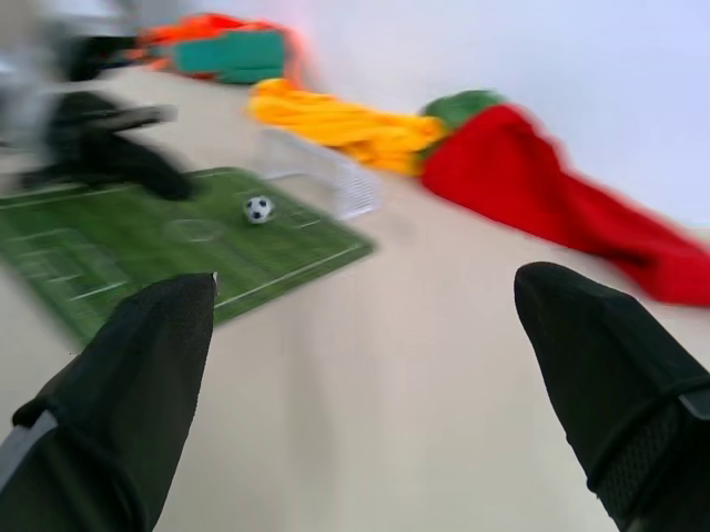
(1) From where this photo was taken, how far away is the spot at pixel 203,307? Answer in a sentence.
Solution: The depth of the spot at pixel 203,307 is 9.5 centimetres.
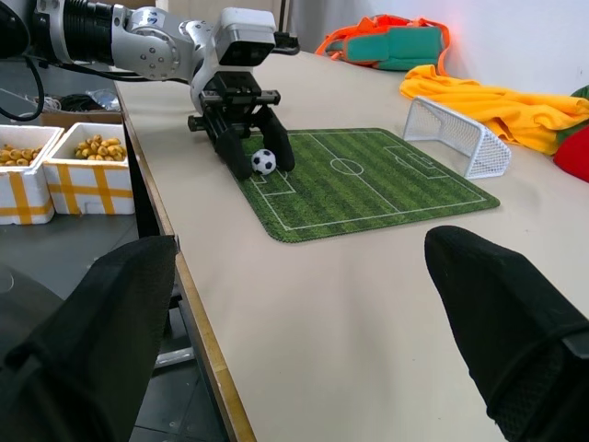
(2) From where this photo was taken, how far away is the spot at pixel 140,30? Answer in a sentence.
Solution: The depth of the spot at pixel 140,30 is 35.6 centimetres.
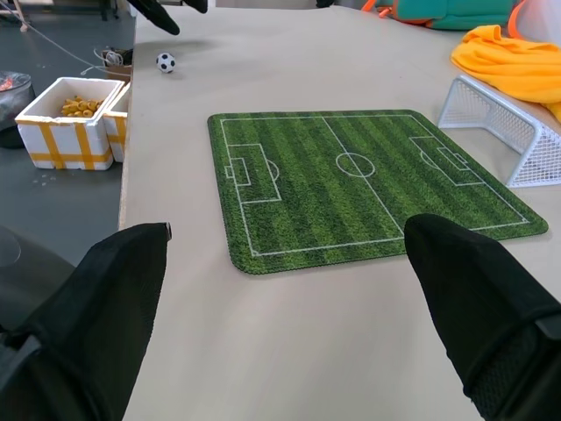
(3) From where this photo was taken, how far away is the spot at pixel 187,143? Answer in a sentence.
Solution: The depth of the spot at pixel 187,143 is 31.0 centimetres.
